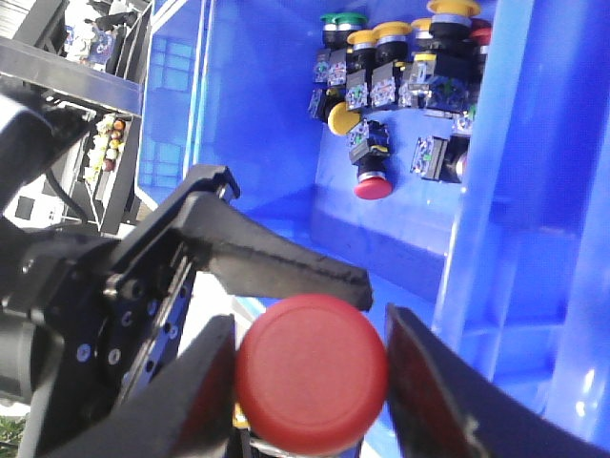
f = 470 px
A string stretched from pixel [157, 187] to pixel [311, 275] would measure 79.4 centimeters.
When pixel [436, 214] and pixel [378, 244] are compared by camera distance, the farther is pixel [378, 244].
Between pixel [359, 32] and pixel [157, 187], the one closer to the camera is pixel [359, 32].
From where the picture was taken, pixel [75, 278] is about 16.5 centimeters away.
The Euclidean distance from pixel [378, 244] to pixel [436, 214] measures 8.6 centimeters.
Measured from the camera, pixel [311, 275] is 16.5 centimeters away.
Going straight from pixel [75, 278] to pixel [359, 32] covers 40.5 centimeters.
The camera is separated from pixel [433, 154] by 38.7 centimeters.
